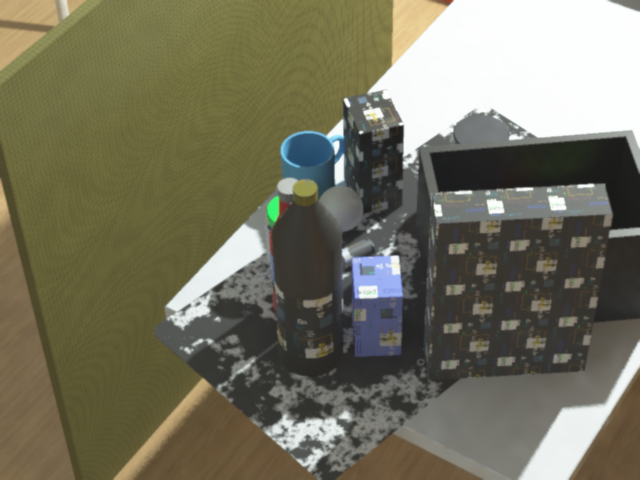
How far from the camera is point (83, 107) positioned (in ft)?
6.973

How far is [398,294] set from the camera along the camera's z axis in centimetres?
188.8

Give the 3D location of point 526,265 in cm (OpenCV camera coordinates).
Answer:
(25.4, 3.1, 178.6)

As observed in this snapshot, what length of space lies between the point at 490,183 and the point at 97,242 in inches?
25.57

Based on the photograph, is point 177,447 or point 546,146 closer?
point 546,146

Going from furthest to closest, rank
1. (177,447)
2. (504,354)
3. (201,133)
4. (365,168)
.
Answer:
(177,447) → (201,133) → (365,168) → (504,354)

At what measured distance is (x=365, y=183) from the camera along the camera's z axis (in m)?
2.113

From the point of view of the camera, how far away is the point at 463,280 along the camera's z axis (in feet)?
5.905

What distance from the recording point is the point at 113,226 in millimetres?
2328

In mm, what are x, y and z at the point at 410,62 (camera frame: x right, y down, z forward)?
(149, -293, 2402)

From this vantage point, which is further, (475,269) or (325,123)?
(325,123)

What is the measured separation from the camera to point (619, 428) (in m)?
2.732

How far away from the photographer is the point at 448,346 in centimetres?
189.1

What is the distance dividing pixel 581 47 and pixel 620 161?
16.75 inches

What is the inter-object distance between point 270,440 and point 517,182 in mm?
893

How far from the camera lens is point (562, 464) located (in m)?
1.846

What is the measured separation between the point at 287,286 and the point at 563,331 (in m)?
0.365
